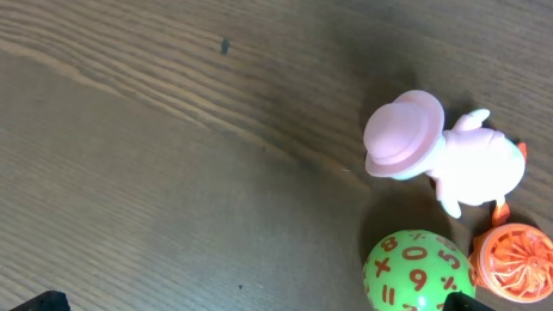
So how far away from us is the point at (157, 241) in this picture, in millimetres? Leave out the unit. 293
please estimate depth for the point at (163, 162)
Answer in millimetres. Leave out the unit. 308
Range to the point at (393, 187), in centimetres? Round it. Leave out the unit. 30
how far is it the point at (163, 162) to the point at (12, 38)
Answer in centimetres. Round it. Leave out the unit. 18
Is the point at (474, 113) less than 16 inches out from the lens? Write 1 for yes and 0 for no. 1
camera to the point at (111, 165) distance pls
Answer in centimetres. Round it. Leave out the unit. 31
